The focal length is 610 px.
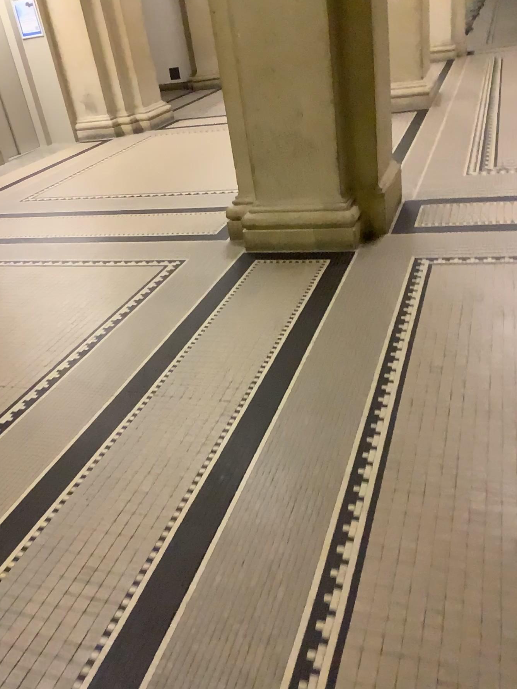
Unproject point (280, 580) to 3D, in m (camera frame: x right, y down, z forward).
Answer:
(0.06, 0.62, 1.62)

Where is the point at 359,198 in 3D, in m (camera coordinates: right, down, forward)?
(0.59, -0.87, 3.64)

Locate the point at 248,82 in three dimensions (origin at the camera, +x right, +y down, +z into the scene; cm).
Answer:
(-5, -146, 344)

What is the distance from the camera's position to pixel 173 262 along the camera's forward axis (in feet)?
12.5

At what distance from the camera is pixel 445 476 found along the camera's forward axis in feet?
6.13

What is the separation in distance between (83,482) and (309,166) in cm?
223

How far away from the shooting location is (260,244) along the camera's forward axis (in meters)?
3.74

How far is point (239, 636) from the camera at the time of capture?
58.9 inches

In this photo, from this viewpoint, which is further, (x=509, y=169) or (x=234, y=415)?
(x=509, y=169)

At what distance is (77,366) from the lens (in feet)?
9.30

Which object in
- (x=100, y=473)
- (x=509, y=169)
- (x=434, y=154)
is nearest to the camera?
(x=100, y=473)

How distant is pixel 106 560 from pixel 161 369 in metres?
1.05

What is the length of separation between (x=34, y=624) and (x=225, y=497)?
25.0 inches

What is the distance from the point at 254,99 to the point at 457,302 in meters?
1.64

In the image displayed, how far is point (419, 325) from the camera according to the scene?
8.81 feet

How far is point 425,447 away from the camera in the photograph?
2.00 m

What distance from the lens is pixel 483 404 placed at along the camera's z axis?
7.01 feet

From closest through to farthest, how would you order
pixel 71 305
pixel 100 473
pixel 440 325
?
pixel 100 473
pixel 440 325
pixel 71 305

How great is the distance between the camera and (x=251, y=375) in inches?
99.7

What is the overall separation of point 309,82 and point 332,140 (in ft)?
1.06

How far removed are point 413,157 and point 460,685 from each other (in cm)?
439

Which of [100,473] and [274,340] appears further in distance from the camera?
[274,340]

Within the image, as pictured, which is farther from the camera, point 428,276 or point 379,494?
point 428,276
